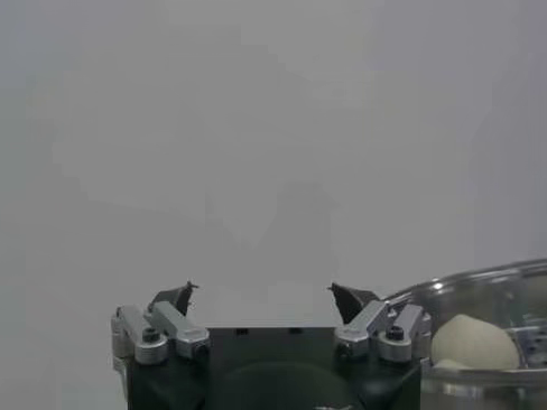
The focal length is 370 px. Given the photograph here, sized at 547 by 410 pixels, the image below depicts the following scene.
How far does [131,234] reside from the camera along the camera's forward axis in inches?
22.73

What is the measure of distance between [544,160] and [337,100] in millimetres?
396

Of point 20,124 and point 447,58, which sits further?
point 447,58

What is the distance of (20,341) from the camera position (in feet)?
1.795

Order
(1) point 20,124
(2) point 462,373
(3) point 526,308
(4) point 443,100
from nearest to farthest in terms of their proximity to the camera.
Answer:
(2) point 462,373 < (3) point 526,308 < (1) point 20,124 < (4) point 443,100

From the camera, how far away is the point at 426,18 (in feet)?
2.209

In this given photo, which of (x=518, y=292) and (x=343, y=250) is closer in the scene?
(x=518, y=292)

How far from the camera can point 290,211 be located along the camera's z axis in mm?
622

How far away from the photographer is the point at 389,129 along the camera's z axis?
65.8 cm

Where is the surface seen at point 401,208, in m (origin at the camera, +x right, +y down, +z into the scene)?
(0.220, 0.007, 0.656)

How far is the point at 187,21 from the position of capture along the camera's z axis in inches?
23.11

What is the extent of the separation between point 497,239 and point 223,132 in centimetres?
51.5

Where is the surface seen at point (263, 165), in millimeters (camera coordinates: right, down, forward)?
(-17, -66, 616)

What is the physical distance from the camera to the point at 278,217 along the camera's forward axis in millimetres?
619

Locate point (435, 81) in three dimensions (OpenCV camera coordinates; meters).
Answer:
(0.285, -0.219, 0.676)

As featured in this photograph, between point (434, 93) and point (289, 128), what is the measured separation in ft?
0.886

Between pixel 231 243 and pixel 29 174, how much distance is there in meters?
0.339

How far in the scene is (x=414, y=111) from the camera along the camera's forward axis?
26.25 inches

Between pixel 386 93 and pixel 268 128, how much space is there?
0.218 meters

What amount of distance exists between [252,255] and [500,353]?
35.8 cm

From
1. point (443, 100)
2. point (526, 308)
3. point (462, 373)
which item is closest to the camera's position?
point (462, 373)

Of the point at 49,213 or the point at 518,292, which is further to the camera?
the point at 49,213

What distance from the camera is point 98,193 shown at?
0.568m
